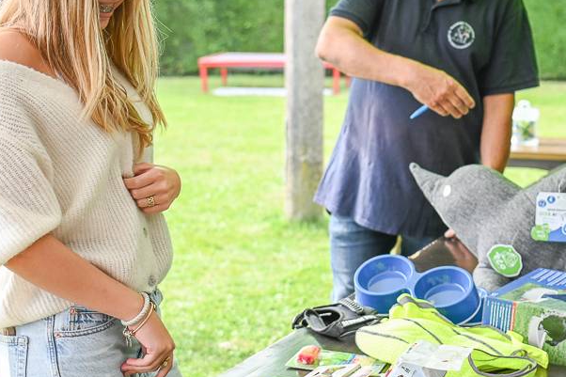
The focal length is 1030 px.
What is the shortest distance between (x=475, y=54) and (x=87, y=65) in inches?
63.1

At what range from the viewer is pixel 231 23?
57.6 ft

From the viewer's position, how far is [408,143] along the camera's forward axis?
3.04 meters

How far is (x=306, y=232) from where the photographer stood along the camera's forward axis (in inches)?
265

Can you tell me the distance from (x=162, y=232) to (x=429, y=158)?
1288 millimetres

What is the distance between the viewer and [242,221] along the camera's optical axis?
708cm

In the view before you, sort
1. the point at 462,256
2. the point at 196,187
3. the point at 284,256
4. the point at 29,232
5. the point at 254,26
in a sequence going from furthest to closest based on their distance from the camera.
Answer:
1. the point at 254,26
2. the point at 196,187
3. the point at 284,256
4. the point at 462,256
5. the point at 29,232

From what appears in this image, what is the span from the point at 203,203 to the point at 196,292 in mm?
2230

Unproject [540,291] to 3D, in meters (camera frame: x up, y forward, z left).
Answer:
(-0.22, 2.18, -0.55)

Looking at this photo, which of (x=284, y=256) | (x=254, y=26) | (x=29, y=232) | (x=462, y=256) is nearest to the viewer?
(x=29, y=232)

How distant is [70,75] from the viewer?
172 centimetres

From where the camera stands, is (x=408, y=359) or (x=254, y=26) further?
(x=254, y=26)

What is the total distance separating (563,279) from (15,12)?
51.6 inches

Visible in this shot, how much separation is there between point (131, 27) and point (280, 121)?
993 centimetres

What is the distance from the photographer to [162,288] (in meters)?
5.64

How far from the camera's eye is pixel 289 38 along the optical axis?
6612 millimetres

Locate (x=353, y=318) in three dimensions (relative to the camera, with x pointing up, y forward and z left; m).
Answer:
(-0.28, 2.18, -0.15)

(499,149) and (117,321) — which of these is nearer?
(117,321)

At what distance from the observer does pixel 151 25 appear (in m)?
1.94

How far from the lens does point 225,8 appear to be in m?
17.5

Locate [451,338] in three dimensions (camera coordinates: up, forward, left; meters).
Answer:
(-0.28, 1.92, -0.32)

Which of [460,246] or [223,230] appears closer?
[460,246]

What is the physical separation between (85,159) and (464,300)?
0.88 meters
